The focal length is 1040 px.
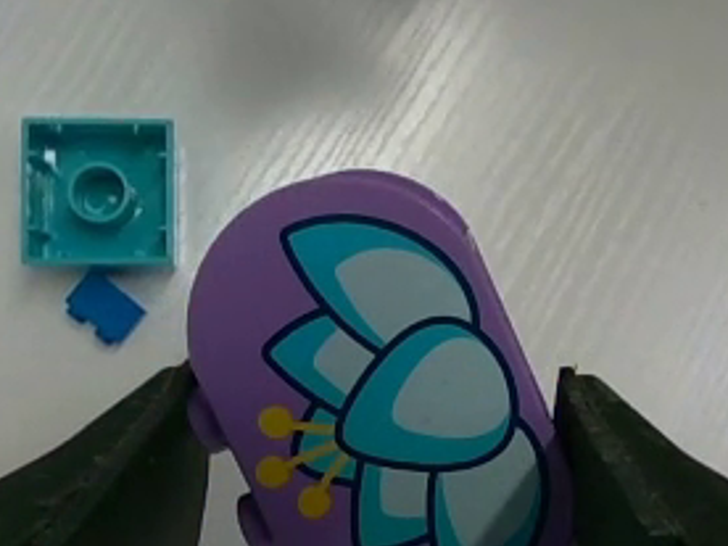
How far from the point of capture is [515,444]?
4.97 inches

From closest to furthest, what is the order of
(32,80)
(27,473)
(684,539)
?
(684,539) → (27,473) → (32,80)

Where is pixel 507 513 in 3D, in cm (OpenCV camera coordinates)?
(1.8, 3.0, 12.8)

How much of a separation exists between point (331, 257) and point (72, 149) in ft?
0.40

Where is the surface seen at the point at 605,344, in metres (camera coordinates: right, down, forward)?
(0.062, 0.018, 0.260)

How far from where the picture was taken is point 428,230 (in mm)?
126

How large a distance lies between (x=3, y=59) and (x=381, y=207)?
154 mm

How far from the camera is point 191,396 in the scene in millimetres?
138

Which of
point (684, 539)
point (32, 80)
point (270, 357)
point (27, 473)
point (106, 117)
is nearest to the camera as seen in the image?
point (684, 539)

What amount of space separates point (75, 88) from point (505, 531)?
16.5 cm

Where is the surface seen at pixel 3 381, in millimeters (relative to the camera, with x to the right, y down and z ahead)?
(-82, 25, 242)

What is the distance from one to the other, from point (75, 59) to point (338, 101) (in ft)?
0.21

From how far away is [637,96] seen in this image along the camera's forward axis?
0.868 feet

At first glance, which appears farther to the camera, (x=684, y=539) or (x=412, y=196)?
(x=412, y=196)

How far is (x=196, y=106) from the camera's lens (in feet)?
0.82

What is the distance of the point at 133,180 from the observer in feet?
0.76

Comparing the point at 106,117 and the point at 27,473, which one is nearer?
the point at 27,473

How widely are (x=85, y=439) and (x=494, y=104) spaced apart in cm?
16.7

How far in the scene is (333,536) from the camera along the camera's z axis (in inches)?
5.10

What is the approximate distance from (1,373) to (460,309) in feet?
0.50

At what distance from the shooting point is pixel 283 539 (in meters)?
0.13

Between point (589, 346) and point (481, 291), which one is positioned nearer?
point (481, 291)

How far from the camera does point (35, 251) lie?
0.753 feet
